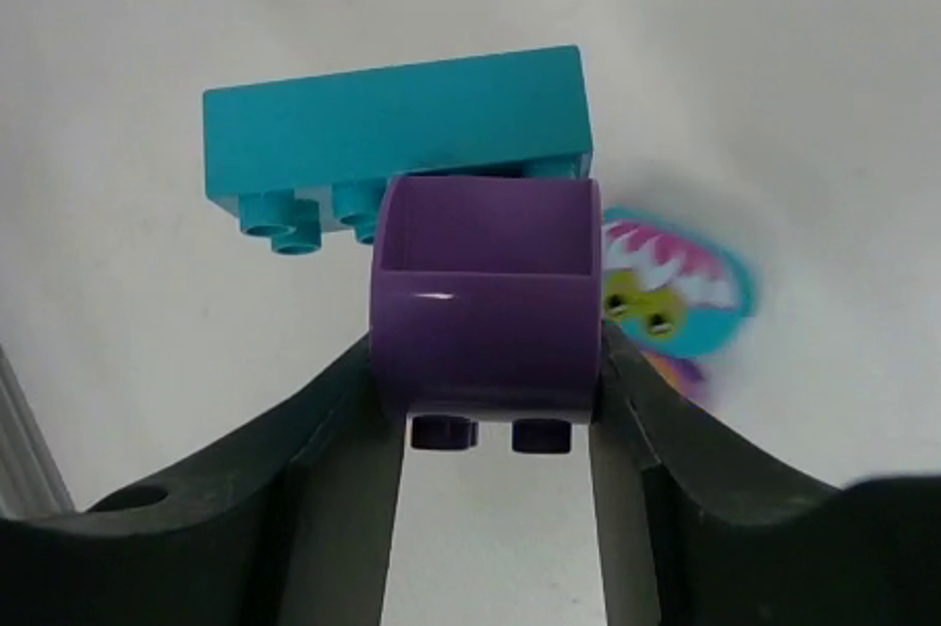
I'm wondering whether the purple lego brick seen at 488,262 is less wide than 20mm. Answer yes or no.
No.
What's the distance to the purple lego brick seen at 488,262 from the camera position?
120mm.
